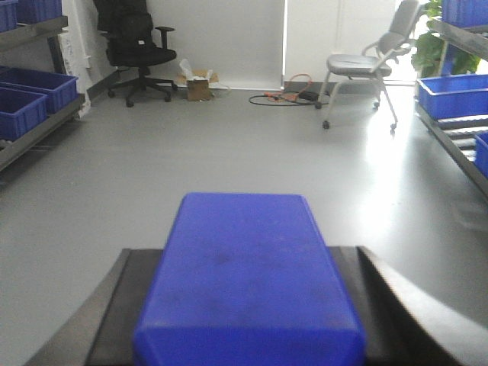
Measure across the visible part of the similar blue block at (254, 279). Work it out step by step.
True size ≈ 4.0 cm
Endpoints: (154, 279), (340, 279)
Size in pixels = 340 − 154 = 186 px
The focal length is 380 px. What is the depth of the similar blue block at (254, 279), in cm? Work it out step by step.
Depth = focal length × true size ÷ size in pixels = 380 × 4.0 ÷ 186 = 8.2 cm
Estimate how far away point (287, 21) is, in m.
3.211
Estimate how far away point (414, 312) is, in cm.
7.5
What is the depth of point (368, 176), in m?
2.117
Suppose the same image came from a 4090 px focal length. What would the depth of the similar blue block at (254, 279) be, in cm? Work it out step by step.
Depth = focal length × true size ÷ size in pixels = 4090 × 4.0 ÷ 186 = 88.0 cm
